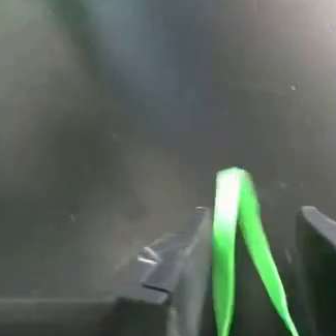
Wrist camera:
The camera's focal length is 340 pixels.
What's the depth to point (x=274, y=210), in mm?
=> 128
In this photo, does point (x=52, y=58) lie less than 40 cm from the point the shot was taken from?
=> yes
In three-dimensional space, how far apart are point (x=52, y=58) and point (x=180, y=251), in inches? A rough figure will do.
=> 6
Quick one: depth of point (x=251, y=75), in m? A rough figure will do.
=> 0.16
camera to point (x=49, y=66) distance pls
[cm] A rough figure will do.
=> 19
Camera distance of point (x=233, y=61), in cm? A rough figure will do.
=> 17
